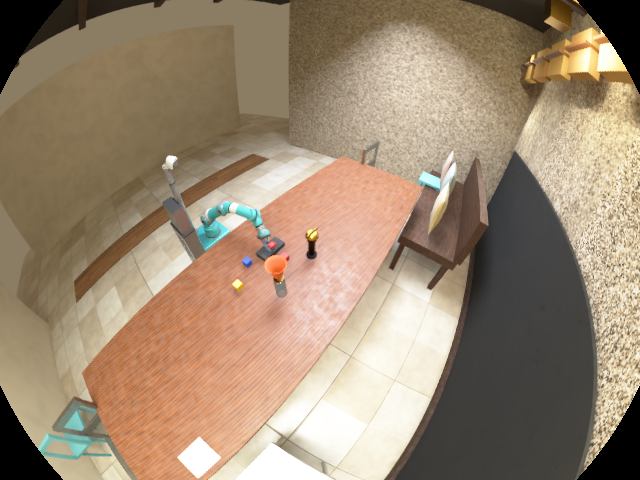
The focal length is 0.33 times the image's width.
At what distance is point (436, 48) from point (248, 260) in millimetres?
3562

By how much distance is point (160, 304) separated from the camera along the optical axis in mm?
998

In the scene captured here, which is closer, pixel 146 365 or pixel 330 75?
pixel 146 365

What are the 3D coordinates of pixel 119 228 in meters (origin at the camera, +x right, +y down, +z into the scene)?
(-3.531, -0.203, 2.537)

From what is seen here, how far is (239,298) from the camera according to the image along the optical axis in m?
1.091

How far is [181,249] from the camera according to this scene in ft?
7.628

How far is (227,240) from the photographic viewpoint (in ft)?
4.541

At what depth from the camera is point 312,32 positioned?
2508 mm

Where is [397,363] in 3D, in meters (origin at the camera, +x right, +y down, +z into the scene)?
(0.679, 1.082, 1.553)

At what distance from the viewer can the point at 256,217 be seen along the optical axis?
47.72 inches

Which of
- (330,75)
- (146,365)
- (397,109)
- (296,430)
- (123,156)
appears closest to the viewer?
(146,365)

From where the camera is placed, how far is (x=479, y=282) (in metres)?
1.819

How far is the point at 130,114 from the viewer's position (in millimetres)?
2842

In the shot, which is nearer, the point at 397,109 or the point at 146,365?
the point at 146,365

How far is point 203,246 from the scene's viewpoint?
149.9cm

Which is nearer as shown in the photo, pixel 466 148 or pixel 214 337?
pixel 214 337

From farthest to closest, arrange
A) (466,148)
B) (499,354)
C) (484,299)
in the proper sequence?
(466,148), (484,299), (499,354)

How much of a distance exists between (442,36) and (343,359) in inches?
162.96

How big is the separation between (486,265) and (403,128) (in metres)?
2.439

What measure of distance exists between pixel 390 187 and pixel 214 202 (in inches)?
101.12

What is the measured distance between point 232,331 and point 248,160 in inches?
150.46

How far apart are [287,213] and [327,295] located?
74.6 centimetres

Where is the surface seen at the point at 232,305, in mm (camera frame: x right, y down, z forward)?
(-480, 360, 1057)
